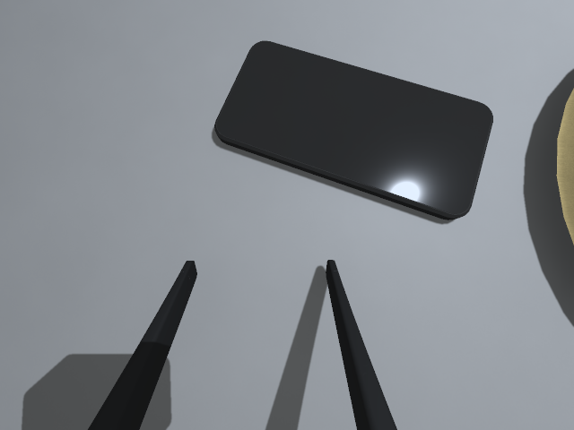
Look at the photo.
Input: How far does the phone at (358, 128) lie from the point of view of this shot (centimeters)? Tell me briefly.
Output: In this image, the depth of the phone at (358, 128) is roughly 13.9 cm.
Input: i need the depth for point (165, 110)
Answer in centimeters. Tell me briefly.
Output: Along the camera's viewing axis, point (165, 110) is 15.6 cm out.
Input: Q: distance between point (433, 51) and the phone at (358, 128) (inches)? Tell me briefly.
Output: The estimated distance from the phone at (358, 128) to point (433, 51) is 3.0 in.
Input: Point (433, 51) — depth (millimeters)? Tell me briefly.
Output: From the lens, point (433, 51) is about 157 mm away.
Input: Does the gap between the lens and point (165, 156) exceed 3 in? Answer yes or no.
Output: Yes
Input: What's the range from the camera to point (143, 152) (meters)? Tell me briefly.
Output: Point (143, 152) lies at roughly 0.151 m from the camera.
